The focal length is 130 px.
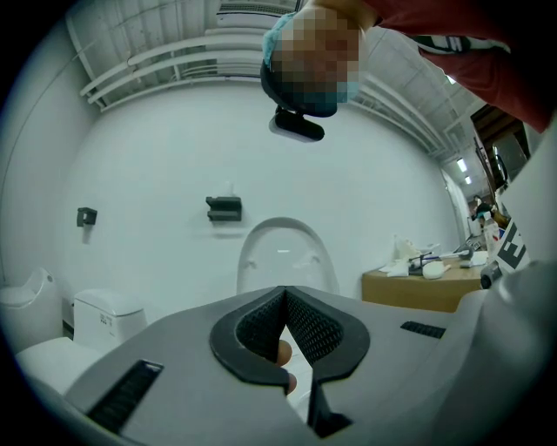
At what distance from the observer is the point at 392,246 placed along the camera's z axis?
0.866m

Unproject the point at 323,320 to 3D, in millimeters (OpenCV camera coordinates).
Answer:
(23, 56, 63)

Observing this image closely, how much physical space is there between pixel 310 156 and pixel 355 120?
1.043 m

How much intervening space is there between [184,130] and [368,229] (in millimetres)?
1511

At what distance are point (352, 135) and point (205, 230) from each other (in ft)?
4.941

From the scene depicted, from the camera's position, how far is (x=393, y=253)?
0.850 metres

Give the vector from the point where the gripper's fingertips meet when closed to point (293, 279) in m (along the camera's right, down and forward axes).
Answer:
(0.035, 0.156, 0.347)

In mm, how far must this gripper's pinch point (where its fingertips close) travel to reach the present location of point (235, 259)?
569

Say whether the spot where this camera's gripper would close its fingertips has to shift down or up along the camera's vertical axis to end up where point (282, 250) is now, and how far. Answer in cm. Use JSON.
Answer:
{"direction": "down", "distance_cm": 5.4}

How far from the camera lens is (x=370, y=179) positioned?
0.970 meters

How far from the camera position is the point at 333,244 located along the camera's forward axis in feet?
2.431

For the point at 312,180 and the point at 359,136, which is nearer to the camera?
the point at 312,180

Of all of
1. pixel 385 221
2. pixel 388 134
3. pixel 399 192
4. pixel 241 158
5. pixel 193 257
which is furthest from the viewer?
pixel 388 134

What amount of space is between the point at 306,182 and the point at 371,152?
92.5 cm

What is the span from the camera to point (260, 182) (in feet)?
2.416

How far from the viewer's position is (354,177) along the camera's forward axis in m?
0.925

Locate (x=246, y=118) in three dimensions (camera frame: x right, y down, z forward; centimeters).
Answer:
(-27.3, -79.8, 84.5)

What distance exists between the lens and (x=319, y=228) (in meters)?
0.746

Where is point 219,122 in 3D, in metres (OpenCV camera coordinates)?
(-0.463, -0.743, 0.787)

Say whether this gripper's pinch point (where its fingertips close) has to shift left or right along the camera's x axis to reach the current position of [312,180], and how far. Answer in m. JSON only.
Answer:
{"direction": "right", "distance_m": 0.186}

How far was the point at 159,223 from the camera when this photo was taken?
0.555 m

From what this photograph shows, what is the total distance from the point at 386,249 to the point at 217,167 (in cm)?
130.7

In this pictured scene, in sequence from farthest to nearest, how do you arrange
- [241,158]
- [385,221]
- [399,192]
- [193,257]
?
[399,192] > [385,221] > [241,158] > [193,257]

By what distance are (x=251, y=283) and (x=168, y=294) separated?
0.501m

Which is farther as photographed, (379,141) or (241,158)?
(379,141)

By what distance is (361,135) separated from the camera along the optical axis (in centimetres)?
113.4
